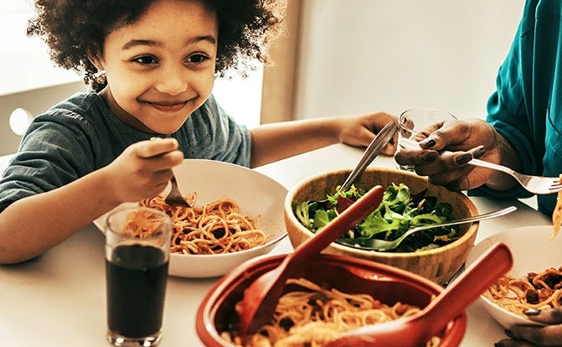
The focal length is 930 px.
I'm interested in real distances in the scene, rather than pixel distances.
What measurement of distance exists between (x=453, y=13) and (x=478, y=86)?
27cm

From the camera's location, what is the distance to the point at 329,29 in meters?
3.64

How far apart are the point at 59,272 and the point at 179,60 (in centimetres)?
48

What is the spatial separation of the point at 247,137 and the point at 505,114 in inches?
23.6

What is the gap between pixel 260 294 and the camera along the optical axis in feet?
4.01

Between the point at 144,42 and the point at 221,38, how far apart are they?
1.05ft

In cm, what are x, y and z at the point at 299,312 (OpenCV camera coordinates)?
(3, 19, 128)

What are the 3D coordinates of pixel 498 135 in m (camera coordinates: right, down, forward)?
(0.47, -0.08, 2.02)

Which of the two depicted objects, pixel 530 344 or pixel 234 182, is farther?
pixel 234 182

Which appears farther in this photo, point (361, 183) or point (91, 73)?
point (91, 73)

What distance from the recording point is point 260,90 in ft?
12.7

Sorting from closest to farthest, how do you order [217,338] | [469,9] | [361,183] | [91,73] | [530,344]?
[217,338] < [530,344] < [361,183] < [91,73] < [469,9]

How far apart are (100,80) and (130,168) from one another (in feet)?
1.96

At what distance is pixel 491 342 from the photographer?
1.39 meters

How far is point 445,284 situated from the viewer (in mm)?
1486

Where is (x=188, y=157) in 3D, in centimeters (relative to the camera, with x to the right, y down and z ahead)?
(-20, -4, 203)

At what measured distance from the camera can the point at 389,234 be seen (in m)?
1.48

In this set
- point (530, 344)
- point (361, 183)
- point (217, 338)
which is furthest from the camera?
point (361, 183)

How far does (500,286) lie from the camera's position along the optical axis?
151 cm

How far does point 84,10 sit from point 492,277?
102 cm

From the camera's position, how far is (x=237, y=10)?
6.32 ft

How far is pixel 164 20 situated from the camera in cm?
173

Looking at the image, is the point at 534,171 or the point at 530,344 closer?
the point at 530,344
